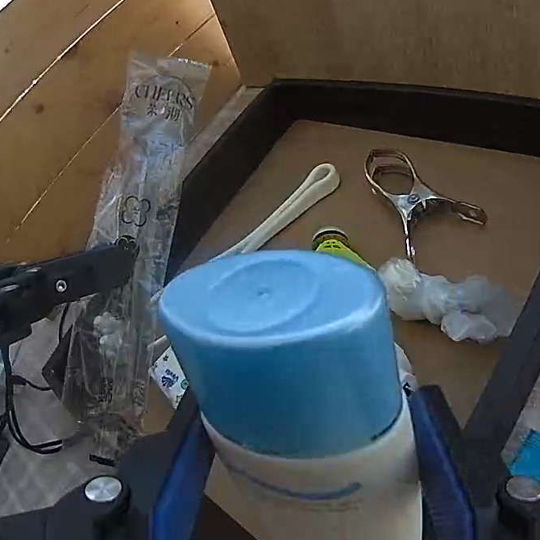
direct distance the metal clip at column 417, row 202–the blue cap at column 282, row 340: 27.3 centimetres.
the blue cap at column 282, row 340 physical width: 3.9 centimetres.
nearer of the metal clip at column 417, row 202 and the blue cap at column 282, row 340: The blue cap.
